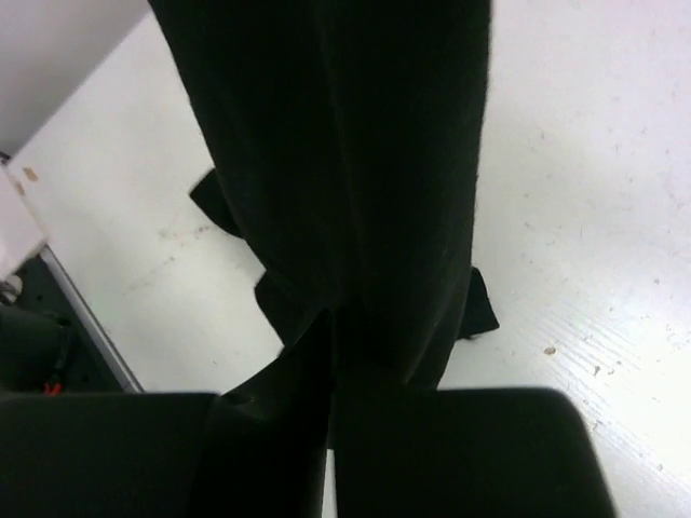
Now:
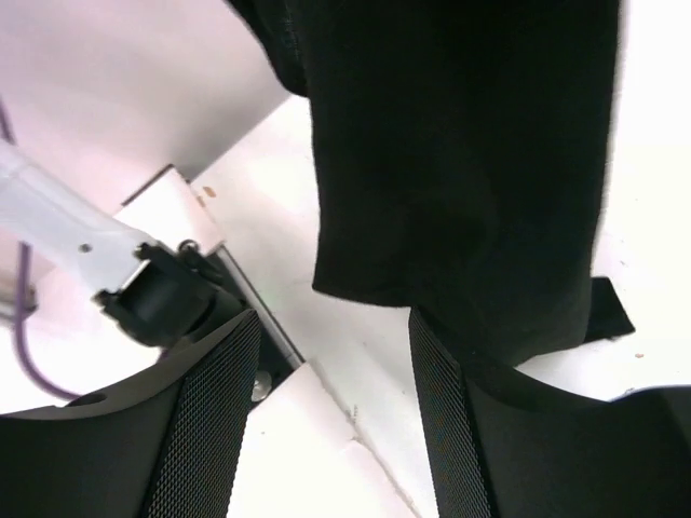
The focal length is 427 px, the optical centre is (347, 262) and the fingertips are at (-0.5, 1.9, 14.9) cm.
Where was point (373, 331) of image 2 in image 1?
[225, 345]
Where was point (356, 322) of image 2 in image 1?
[205, 333]
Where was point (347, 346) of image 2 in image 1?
[193, 368]
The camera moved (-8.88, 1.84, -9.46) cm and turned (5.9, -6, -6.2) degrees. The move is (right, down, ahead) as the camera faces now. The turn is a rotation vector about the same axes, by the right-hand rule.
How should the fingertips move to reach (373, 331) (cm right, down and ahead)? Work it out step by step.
Same point in image 1: (225, 345)
Lens distortion: small
Corrected for the turn = (225, 345) rotated by (-5.9, 6, 6.2) degrees = (259, 378)
Parallax in x = 259 − 373 = -114 px
Pixels from centre = 259 − 347 = -88 px
Depth = (focal length × move right − pixels from centre × move ahead) ÷ parallax = (427 × (-8.88) − (-88) × (-9.46)) ÷ (-114) = (-3791.76 − 832.48) ÷ (-114) = -4624.24 ÷ (-114) = 40.6 cm
Right of the camera = (x − centre x) × depth ÷ focal length = (373 − 347) × 40.6 ÷ 427 = 2.5 cm
Down from the camera = (y − centre y) × depth ÷ focal length = (331 − 262) × 40.6 ÷ 427 = 6.6 cm
From the fingertips = (right, down, depth) − fingertips = (2.5, 6.6, 40.6) − (-0.5, 1.9, 14.9) = (3.0, 4.7, 25.7) cm
If I closed now, would that point be between the fingertips? no
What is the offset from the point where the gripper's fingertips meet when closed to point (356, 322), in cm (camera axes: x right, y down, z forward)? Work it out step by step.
Same point in image 1: (205, 333)
Lens distortion: small
Corrected for the turn = (205, 333) rotated by (-5.9, 6, 6.2) degrees = (242, 363)
Parallax in x = 242 − 356 = -114 px
Pixels from centre = 242 − 347 = -105 px
Depth = (focal length × move right − pixels from centre × move ahead) ÷ parallax = (427 × (-8.88) − (-105) × (-9.46)) ÷ (-114) = (-3791.76 − 993.3) ÷ (-114) = -4785.06 ÷ (-114) = 42.0 cm
Right of the camera = (x − centre x) × depth ÷ focal length = (356 − 347) × 42.0 ÷ 427 = 0.9 cm
Down from the camera = (y − centre y) × depth ÷ focal length = (322 − 262) × 42.0 ÷ 427 = 5.9 cm
From the fingertips = (right, down, depth) − fingertips = (0.9, 5.9, 42.0) − (-0.5, 1.9, 14.9) = (1.4, 4.0, 27.1) cm
If I closed now, would that point be between the fingertips? no
